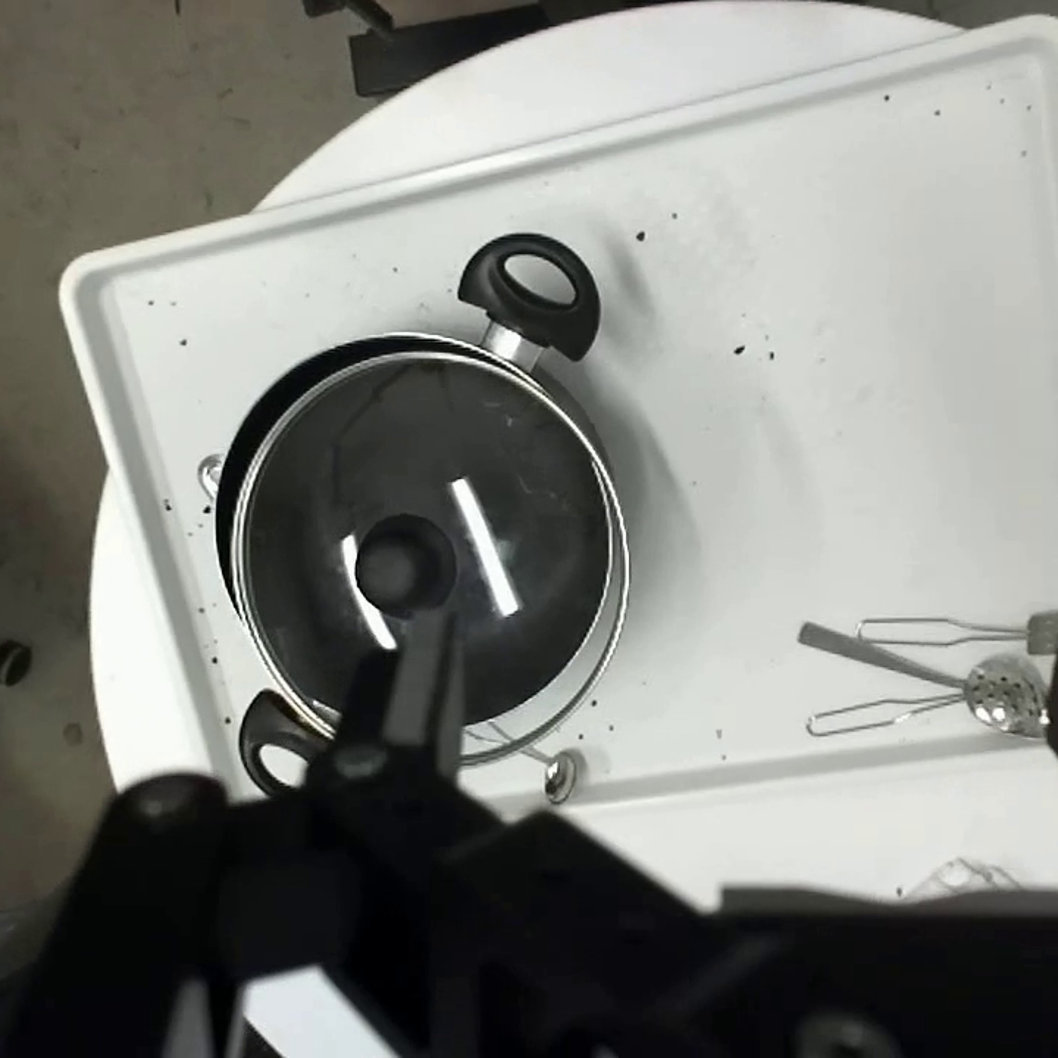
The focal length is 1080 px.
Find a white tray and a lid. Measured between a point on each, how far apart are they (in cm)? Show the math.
White tray: at (832, 222), depth ≈ 66.1 cm
Lid: at (401, 531), depth ≈ 58.4 cm
Gap in the image plane ≈ 31.6 cm
Depth gap = 66.1 − 58.4 = 7.7 cm
Straight-line distance = √(gap in the image plane² + depth gap²) = √(31.6² + 7.7²) = 32.5 cm
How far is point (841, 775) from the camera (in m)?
0.728
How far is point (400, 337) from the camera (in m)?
0.627
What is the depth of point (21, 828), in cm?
191.7
